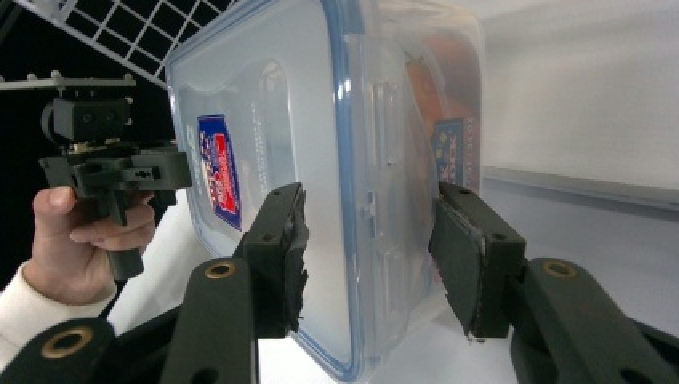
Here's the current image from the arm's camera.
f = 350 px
further back: point x=655, y=197 or point x=385, y=260: point x=655, y=197
depth reading for point x=103, y=168: 0.236 m
range to point x=164, y=236: 0.462 m
depth reading for point x=569, y=23: 0.151 m
distance between point x=586, y=216 and point x=164, y=236: 0.469 m
point-to-point distance point x=103, y=168–point x=385, y=260: 0.229 m
point x=389, y=56 → point x=569, y=23 length: 0.120 m
